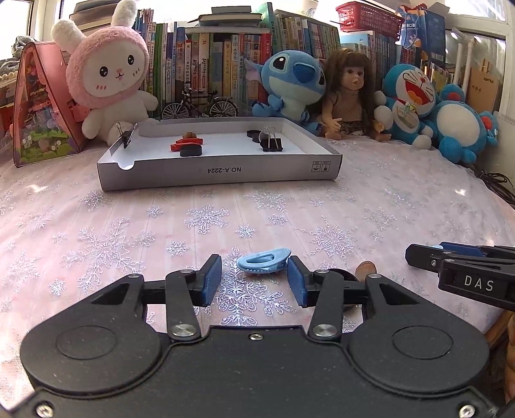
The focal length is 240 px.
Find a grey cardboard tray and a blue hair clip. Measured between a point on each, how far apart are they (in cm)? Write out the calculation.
Grey cardboard tray: pixel (229, 159), depth ≈ 25.9 cm
Blue hair clip: pixel (267, 261), depth ≈ 16.1 cm
Difference across the image ≈ 9.5 cm
Depth difference = 25.9 - 16.1 = 9.8 cm
Total distance = √(difference across the image² + depth difference²) = √(9.5² + 9.8²) = 13.6 cm
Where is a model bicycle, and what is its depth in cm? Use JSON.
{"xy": [219, 106], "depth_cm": 52.6}
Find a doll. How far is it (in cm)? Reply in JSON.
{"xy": [347, 102], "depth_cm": 50.3}
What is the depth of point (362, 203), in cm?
26.5
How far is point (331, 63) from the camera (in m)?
0.464
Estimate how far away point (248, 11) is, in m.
0.450
